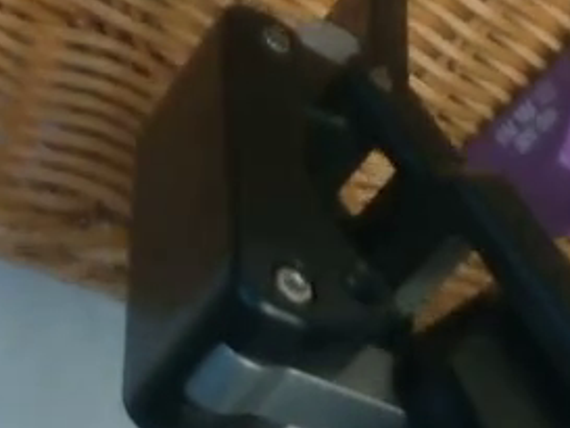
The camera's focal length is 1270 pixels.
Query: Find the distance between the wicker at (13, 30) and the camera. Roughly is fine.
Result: 26 cm
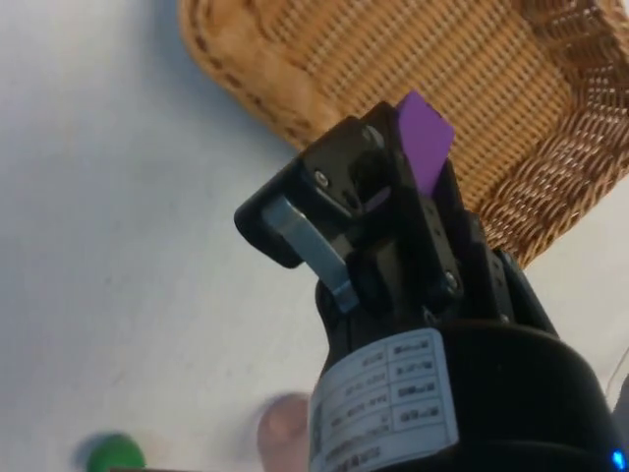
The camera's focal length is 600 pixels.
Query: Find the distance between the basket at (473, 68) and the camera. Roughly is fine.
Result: 40 cm
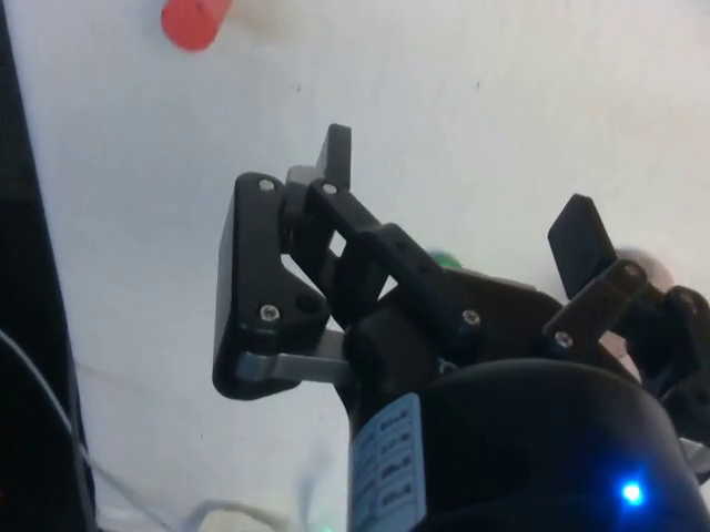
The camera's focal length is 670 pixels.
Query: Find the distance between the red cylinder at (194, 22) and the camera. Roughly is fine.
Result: 35 cm
